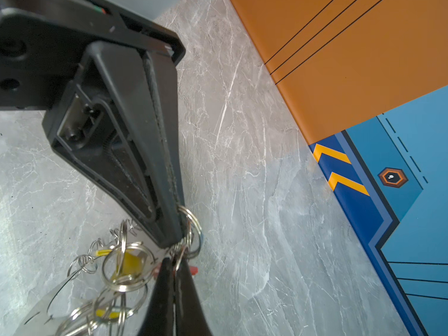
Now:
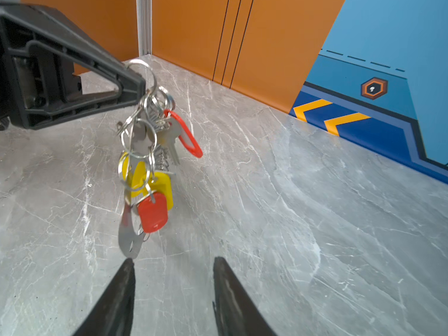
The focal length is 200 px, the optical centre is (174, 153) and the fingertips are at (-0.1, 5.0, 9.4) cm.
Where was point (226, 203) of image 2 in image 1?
[220, 205]
